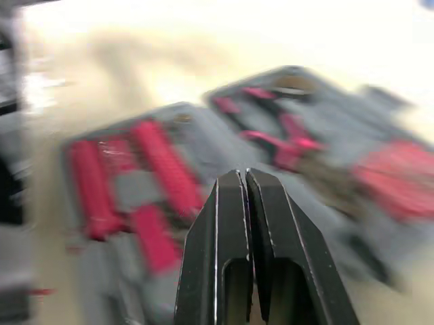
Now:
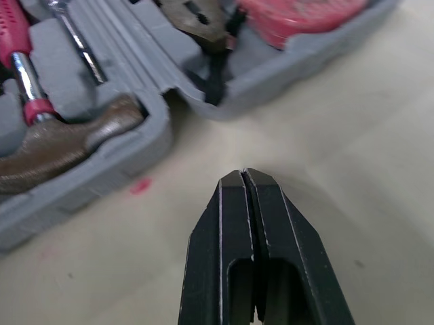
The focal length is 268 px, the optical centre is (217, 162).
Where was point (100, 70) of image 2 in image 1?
hidden
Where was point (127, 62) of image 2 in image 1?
hidden
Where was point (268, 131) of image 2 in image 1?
[407, 297]
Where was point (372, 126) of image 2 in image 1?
out of view
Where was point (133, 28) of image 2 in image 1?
hidden
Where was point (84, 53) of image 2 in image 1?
hidden
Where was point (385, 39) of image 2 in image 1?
out of view
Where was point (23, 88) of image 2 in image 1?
hidden
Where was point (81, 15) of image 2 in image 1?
hidden
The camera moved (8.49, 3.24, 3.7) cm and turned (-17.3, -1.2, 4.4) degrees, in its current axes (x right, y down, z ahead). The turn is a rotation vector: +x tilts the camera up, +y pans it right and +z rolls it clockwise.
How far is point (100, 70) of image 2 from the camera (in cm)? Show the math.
Same point in image 1: hidden, so can't triangulate
Depth by eye ~ 12.3 cm
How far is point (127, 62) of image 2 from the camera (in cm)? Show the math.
Same point in image 1: hidden, so can't triangulate
Depth by eye ~ 12.0 cm
